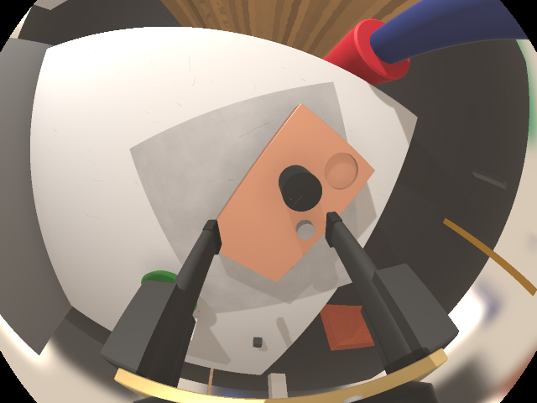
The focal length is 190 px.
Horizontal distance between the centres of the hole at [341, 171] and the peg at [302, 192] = 5 centimetres
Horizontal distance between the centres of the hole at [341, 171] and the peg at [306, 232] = 8 centimetres
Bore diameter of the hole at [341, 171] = 4 centimetres
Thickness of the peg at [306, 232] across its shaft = 2 centimetres
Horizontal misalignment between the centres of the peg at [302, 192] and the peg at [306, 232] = 6 centimetres
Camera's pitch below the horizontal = 69°
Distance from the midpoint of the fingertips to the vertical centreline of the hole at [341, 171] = 9 centimetres
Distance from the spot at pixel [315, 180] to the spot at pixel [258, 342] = 38 centimetres
